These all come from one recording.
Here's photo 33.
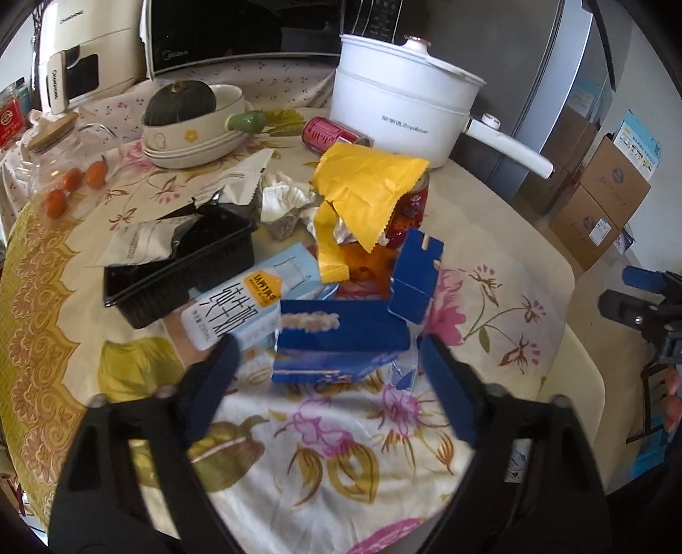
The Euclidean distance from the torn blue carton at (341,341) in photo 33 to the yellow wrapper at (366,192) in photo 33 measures 11.7 centimetres.
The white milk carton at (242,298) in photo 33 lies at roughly 18.1 centimetres from the camera.
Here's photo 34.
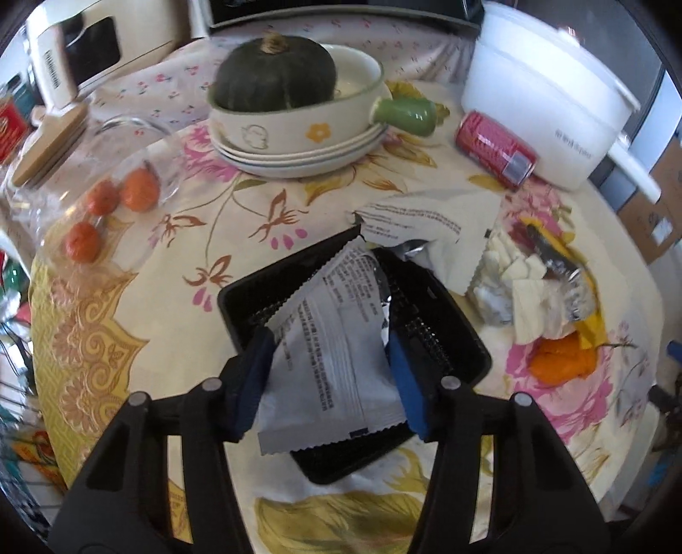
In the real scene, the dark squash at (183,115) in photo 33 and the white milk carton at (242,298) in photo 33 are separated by 24.8 centimetres, point to point.
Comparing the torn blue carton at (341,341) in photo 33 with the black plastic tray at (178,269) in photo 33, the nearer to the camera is the torn blue carton.
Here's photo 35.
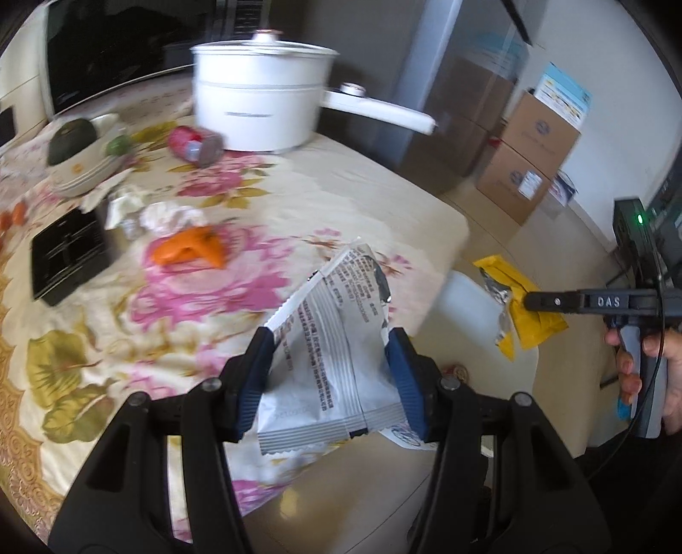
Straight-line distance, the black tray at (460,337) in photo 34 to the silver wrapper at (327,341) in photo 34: 7.6 centimetres.
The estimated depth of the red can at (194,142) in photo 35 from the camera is 29.9 centimetres.
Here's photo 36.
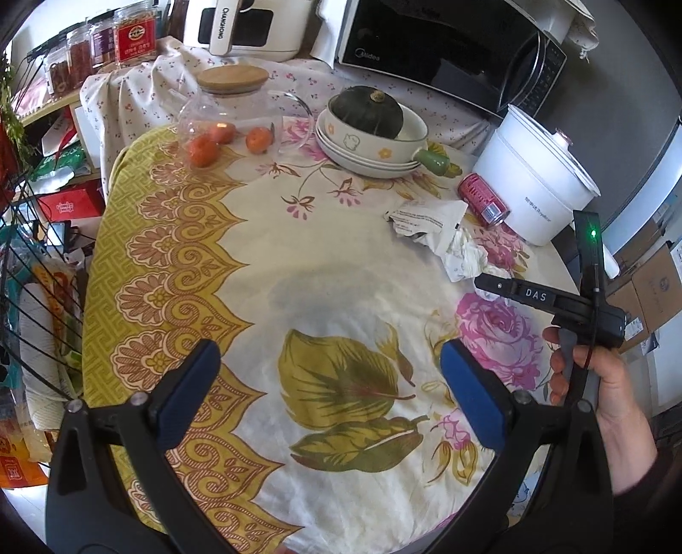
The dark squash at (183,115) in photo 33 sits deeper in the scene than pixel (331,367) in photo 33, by 9.3 centimetres.
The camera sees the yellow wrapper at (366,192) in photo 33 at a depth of 19.4 centimetres.
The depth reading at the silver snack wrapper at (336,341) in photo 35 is 10.9 centimetres.
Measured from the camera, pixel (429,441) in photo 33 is 16.4 centimetres away.
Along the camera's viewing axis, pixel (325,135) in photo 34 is 16.3 centimetres out.
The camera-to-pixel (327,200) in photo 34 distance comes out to 20.2 centimetres.
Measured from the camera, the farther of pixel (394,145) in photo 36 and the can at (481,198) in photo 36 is the can at (481,198) in photo 36.
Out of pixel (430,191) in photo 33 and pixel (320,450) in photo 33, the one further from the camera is pixel (430,191) in photo 33.
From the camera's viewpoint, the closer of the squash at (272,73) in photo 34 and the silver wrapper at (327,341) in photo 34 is the silver wrapper.
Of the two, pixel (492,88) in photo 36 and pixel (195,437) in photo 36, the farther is pixel (492,88) in photo 36.
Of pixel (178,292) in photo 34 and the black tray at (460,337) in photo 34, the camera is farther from pixel (178,292) in photo 34.
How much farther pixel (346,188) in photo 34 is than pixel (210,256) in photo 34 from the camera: 2.9 centimetres.
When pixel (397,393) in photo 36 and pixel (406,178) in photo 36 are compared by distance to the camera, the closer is pixel (397,393) in photo 36.
